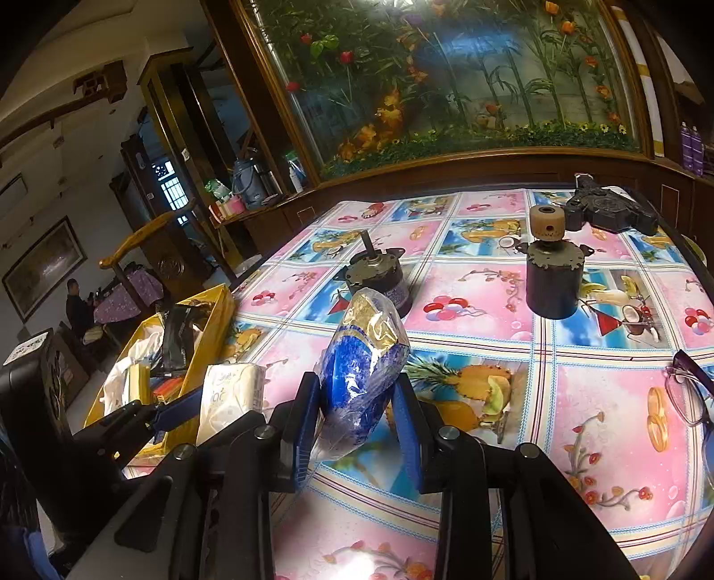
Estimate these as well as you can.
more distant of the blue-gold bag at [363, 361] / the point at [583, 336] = the point at [583, 336]
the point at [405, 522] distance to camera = 12.8 centimetres
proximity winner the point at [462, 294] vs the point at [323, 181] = the point at [462, 294]
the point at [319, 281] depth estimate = 42.3 centimetres
